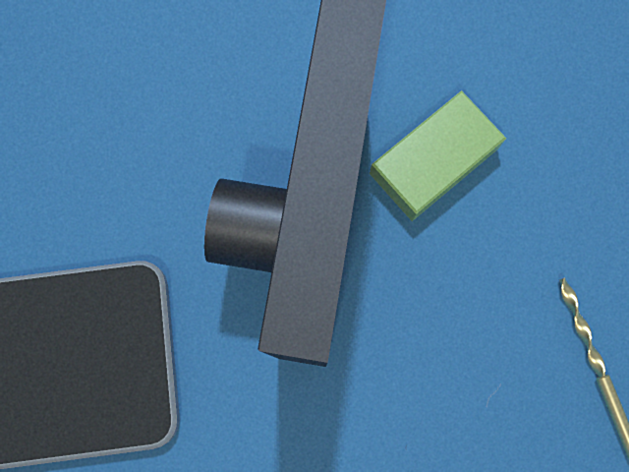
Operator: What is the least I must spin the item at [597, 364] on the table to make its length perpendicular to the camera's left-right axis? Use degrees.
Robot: 16 deg
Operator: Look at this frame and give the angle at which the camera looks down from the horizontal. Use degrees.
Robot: 79 deg
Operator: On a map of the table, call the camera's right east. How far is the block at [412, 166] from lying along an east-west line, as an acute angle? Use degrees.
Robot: 40 deg
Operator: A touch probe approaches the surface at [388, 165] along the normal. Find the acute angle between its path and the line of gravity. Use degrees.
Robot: 0 deg
